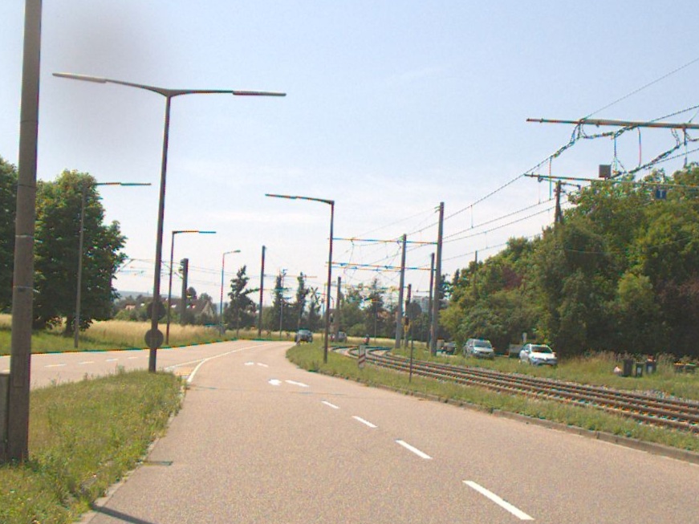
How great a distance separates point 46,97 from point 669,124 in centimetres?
2648

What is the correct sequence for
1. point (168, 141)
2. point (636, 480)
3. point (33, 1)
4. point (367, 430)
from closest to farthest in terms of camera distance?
point (33, 1) → point (636, 480) → point (367, 430) → point (168, 141)

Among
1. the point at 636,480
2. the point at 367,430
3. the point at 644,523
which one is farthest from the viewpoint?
the point at 367,430

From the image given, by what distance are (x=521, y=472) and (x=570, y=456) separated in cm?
284

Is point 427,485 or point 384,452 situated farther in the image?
point 384,452

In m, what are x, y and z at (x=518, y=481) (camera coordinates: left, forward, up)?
(-1.86, 14.25, -2.32)

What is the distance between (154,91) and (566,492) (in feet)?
100.0

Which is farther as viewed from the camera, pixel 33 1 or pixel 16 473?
pixel 33 1

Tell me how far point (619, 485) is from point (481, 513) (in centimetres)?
351

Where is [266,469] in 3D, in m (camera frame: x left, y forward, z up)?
(0.96, 14.98, -2.30)

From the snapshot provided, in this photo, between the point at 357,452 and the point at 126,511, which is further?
the point at 357,452

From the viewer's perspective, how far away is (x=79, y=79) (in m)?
41.2

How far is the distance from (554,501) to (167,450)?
6.43 m

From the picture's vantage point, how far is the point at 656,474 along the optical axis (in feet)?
50.9

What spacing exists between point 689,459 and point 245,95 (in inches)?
1030

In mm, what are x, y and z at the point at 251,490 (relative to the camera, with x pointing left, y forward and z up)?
(977, 12793, -2173)

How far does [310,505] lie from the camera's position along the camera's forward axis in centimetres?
1177

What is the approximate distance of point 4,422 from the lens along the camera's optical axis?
1318cm

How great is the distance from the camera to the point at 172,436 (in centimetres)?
1933

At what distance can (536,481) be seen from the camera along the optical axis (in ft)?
46.7

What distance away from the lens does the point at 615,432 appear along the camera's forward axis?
21390 mm

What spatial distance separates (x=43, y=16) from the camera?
13478 millimetres

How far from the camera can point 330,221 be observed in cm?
7106
